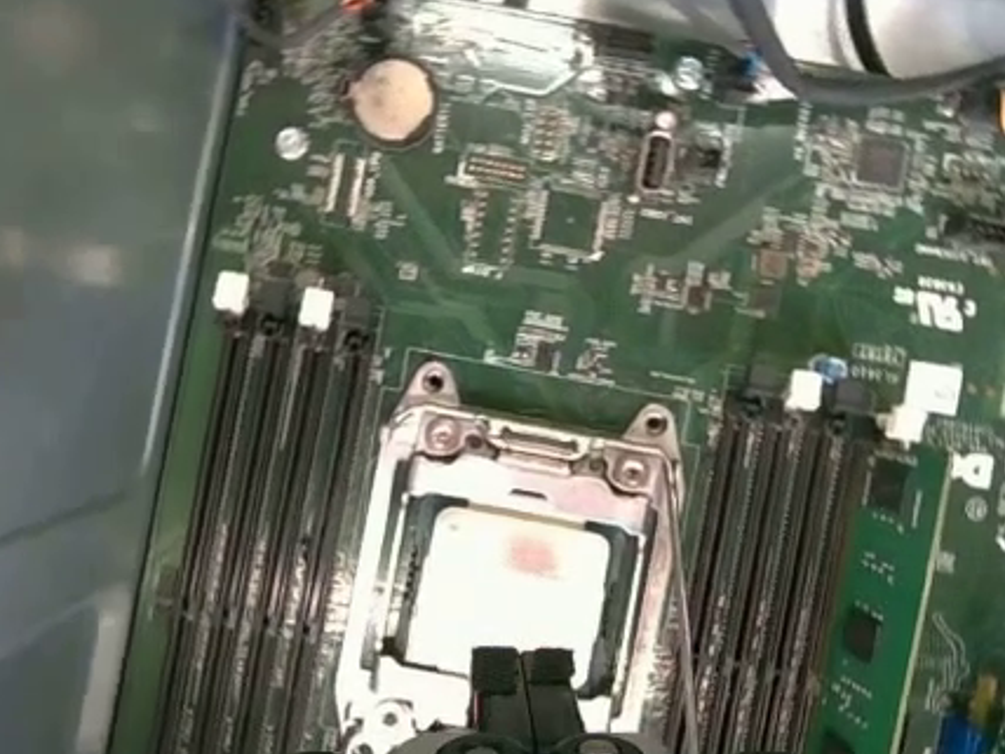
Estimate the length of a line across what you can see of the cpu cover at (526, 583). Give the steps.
Actual size ~ 7.6 cm
Endpoints: (360, 554), (666, 608)
Size in pixels = sqrt((666 - 360)**2 + (608 - 554)**2) = 311 px
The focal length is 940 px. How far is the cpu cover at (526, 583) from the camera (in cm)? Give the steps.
Depth = focal length * actual size / size in pixels = 940 * 7.6 / 311 = 23.0 cm
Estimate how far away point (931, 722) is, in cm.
22.8
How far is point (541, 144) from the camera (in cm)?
23.3
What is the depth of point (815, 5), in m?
0.246
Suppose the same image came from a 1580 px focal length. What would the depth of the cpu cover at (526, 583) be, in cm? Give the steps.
Depth = focal length * actual size / size in pixels = 1580 * 7.6 / 311 = 38.6 cm
